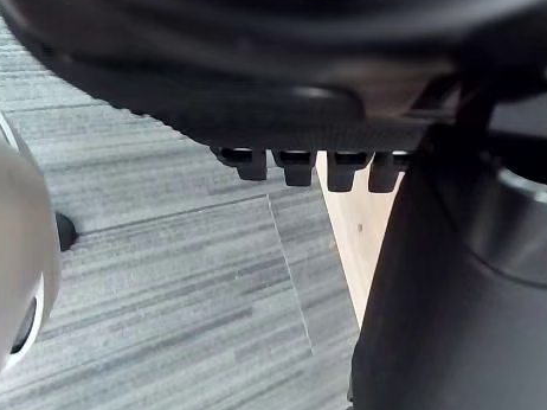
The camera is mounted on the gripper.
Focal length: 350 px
Operator: What depth would a depth sensor at the camera report for the surface at (216, 119)? I need it in millimetres. Format: JSON
Robot: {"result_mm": 67}
Operator: What depth would a depth sensor at the camera report for the surface at (32, 371)? I need it in millimetres. Format: JSON
Robot: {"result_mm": 500}
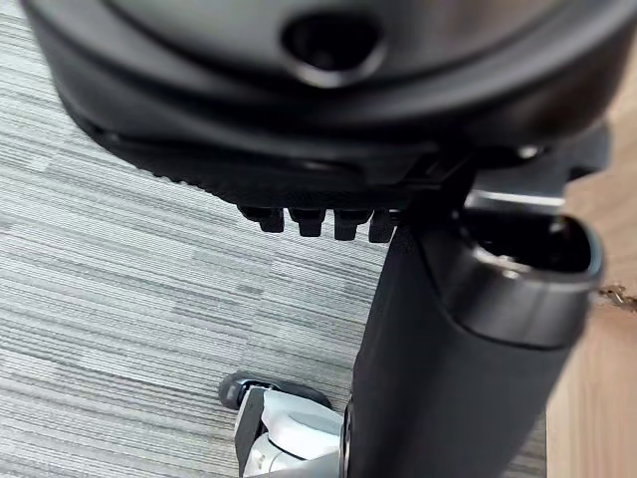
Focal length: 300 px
Operator: What depth would a depth sensor at the camera report for the surface at (193, 269)? I need it in millimetres. Format: JSON
Robot: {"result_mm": 545}
Operator: What depth would a depth sensor at the camera report for the surface at (615, 386)? I need it in millimetres. Format: JSON
Robot: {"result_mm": 549}
